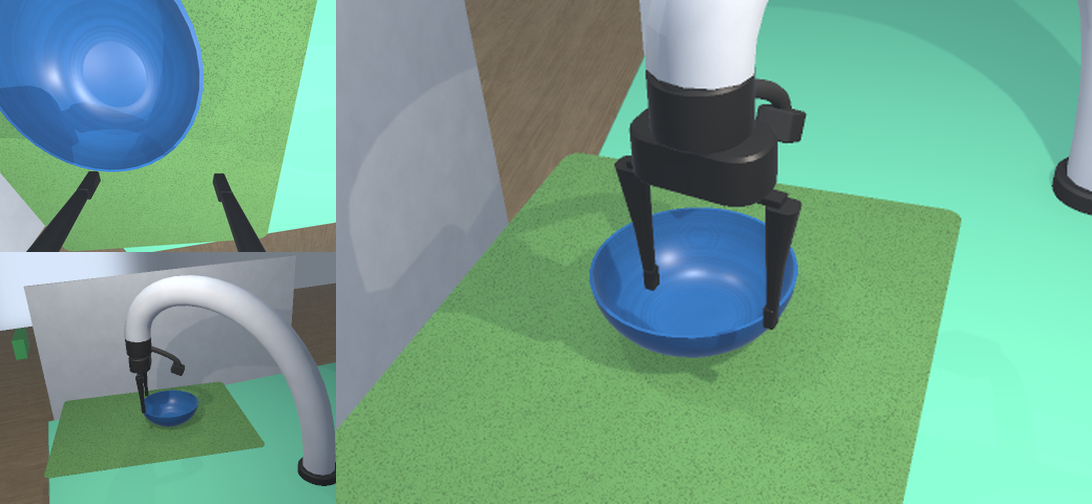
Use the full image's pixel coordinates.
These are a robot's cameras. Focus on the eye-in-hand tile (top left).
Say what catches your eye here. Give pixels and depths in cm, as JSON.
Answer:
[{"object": "bowl", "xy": [100, 78], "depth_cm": 16.9}]

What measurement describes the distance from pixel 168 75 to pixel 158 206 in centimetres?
22.5

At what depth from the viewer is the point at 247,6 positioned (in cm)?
14.2

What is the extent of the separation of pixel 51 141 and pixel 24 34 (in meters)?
0.097

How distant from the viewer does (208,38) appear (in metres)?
0.154

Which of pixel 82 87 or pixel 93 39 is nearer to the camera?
pixel 93 39

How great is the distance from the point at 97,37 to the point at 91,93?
60 mm

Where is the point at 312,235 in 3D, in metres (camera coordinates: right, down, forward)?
(1.383, 1.048, 1.467)

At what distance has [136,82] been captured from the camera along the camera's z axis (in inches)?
6.69

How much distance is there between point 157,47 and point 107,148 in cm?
12.1

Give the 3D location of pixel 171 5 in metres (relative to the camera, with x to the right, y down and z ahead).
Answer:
(0.003, -0.081, 0.103)

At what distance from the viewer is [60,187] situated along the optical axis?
252 millimetres

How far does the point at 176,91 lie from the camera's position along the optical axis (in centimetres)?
15.6

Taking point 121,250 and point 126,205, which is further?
point 121,250

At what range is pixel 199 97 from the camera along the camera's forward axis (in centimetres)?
12.2

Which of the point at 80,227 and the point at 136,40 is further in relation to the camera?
the point at 80,227

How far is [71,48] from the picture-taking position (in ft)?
0.505

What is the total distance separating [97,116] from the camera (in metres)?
0.184
